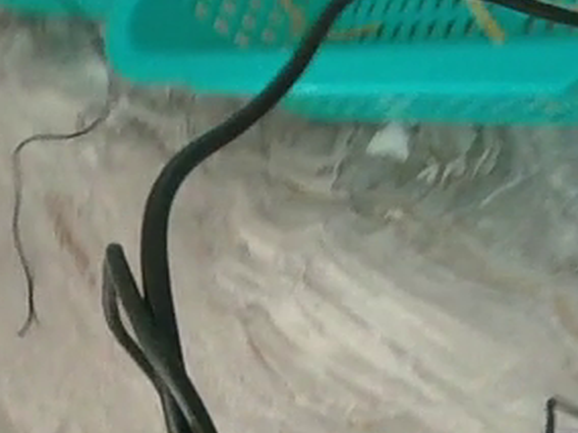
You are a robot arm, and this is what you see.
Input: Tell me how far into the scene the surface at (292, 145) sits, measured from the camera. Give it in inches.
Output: Roughly 15.7 in.
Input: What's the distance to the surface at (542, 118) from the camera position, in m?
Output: It's roughly 0.321 m from the lens.
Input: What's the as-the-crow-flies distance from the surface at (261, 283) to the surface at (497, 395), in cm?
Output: It comes to 12.0 cm.
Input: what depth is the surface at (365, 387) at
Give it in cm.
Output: Estimated at 32.8 cm.
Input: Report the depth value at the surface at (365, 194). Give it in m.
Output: Depth: 0.365 m.
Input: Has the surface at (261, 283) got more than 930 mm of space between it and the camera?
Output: no
